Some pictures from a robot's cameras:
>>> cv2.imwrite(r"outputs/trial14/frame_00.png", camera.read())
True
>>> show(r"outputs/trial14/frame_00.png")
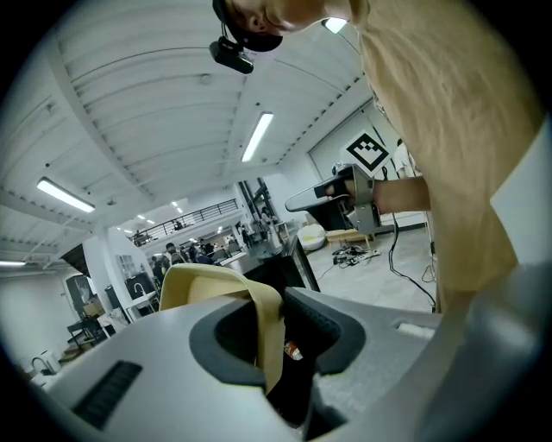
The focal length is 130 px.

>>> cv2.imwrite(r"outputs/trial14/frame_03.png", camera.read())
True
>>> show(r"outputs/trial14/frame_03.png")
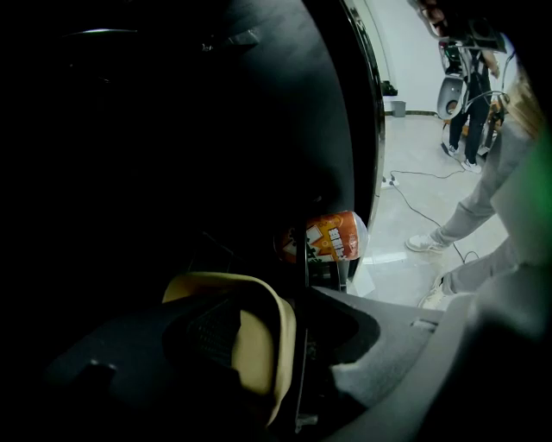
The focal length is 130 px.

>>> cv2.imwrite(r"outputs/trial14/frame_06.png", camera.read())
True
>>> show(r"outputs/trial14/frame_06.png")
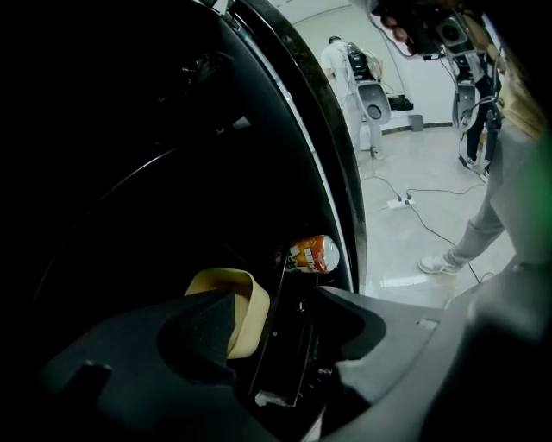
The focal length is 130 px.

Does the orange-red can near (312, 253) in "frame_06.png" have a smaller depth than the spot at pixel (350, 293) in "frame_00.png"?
yes
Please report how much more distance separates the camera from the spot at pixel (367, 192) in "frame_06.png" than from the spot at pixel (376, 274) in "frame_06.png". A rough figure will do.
54 centimeters
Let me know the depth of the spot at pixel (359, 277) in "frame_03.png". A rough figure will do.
63 centimeters
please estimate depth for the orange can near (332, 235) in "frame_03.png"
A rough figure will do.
15 centimeters
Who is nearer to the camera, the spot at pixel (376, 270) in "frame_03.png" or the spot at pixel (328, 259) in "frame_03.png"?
the spot at pixel (328, 259) in "frame_03.png"
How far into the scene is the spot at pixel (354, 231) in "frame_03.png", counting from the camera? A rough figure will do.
14 centimeters
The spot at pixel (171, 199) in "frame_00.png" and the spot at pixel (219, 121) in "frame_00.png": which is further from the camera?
the spot at pixel (171, 199) in "frame_00.png"
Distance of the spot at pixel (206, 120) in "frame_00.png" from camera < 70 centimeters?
no
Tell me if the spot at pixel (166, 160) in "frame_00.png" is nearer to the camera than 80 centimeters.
no
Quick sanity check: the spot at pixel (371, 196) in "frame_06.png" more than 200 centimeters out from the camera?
no
